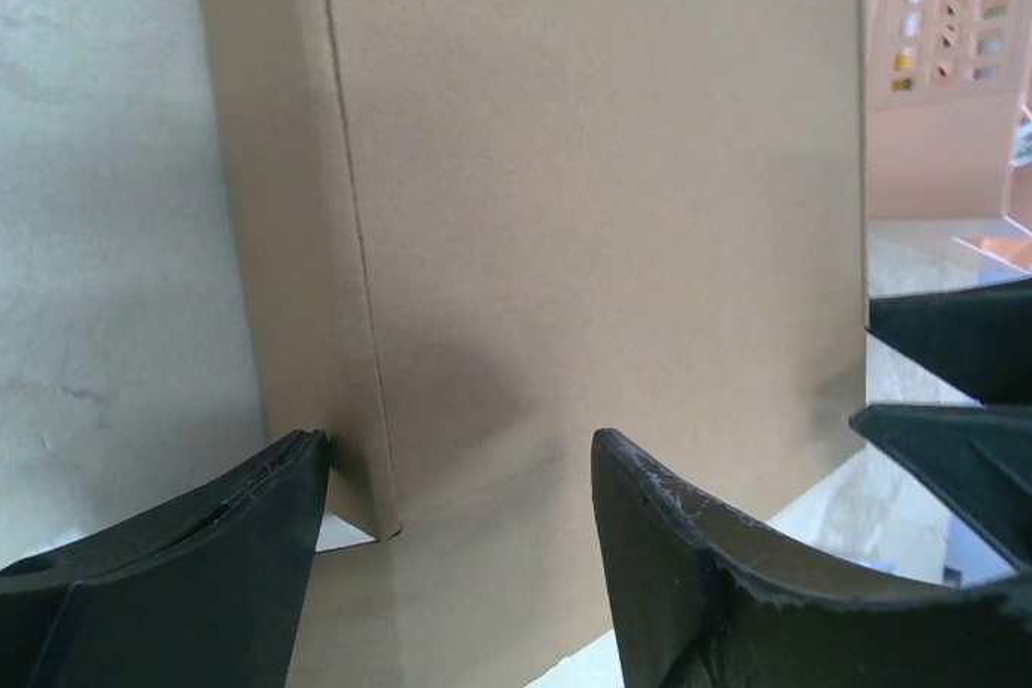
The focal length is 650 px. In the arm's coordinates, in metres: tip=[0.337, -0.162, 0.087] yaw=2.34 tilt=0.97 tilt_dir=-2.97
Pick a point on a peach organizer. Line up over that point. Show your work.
Peach organizer: at (990, 66)
Where the gripper would land: (454, 442)
Error right in the image ≈ 0.374 m
Error up in the image ≈ 0.162 m
Image right, in the arm's axes = (cos(yaw), sin(yaw)) = (cos(2.34), sin(2.34)) = (-0.696, 0.718)
Image up, in the arm's axes = (-sin(yaw), cos(yaw)) = (-0.718, -0.696)
Move = error right * image right + error up * image up = 0.374 * (-0.696, 0.718) + 0.162 * (-0.718, -0.696) = (-0.377, 0.156) m
New position = tip + move = (0.337, -0.162) + (-0.377, 0.156) = (-0.040, -0.006) m
Length of the move = sqrt((-0.377)^2 + 0.156^2) = 0.408 m
Lined up before the move (within 0.02 m)? 0.408 >= 0.02, so no
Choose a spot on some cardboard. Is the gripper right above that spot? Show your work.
Cardboard: at (540, 150)
Where the gripper would land: (454, 442)
Error right in the image ≈ 0.028 m
Error up in the image ≈ 0.070 m
Image right, in the arm's axes = (cos(yaw), sin(yaw)) = (cos(2.34), sin(2.34)) = (-0.696, 0.718)
Image up, in the arm's axes = (-sin(yaw), cos(yaw)) = (-0.718, -0.696)
Move = error right * image right + error up * image up = 0.028 * (-0.696, 0.718) + 0.070 * (-0.718, -0.696) = (-0.070, -0.029) m
New position = tip + move = (0.337, -0.162) + (-0.070, -0.029) = (0.267, -0.191) m
Length of the move = sqrt((-0.070)^2 + (-0.029)^2) = 0.076 m
Lined up (within 0.02 m)? 0.076 >= 0.02, so no
